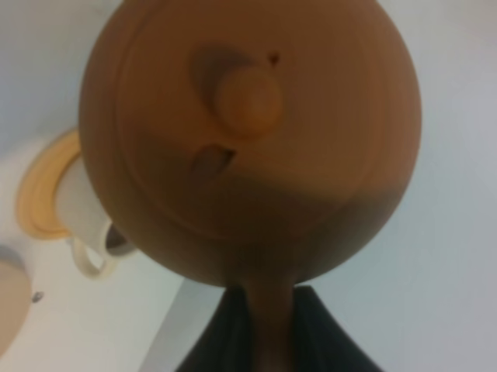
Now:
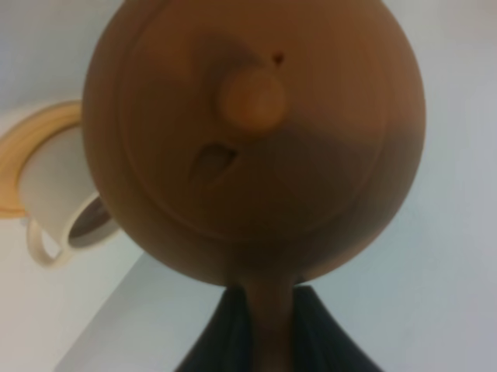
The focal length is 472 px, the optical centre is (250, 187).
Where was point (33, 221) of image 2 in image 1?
[76, 238]
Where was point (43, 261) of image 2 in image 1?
[90, 273]
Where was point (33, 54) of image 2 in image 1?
[41, 86]
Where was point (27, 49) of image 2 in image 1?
[35, 83]
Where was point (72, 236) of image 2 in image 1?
[110, 246]
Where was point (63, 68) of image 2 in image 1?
[72, 94]
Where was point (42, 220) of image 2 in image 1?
[79, 235]
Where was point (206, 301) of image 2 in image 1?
hidden
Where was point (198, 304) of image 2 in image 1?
hidden
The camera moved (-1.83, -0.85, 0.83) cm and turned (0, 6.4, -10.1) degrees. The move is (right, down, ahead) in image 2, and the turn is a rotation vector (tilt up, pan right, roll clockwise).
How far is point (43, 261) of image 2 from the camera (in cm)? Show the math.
In image 1: (90, 273)
Lens distortion: small
Without the rotation = (90, 273) rotated by (0, -6.4, 10.1) degrees = (15, 242)
Disparity in x = 15 - 43 = -28 px
Pixels from centre = 15 - 250 = -235 px
Depth = (focal length * move right - pixels from centre * move ahead) / disparity = (472 * (-1.83) - (-235) * 0.83) / (-28) = (-863.76 - (-195.05)) / (-28) = -668.71 / (-28) = 23.9 cm
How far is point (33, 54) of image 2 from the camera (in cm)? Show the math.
In image 1: (41, 86)
Lens distortion: small
Without the rotation = (41, 86) rotated by (0, -6.4, 10.1) degrees = (-3, 38)
Disparity in x = -3 - 33 = -36 px
Pixels from centre = -3 - 250 = -253 px
Depth = (focal length * move right - pixels from centre * move ahead) / disparity = (472 * (-1.83) - (-253) * 0.83) / (-36) = (-863.76 - (-209.99)) / (-36) = -653.77 / (-36) = 18.2 cm
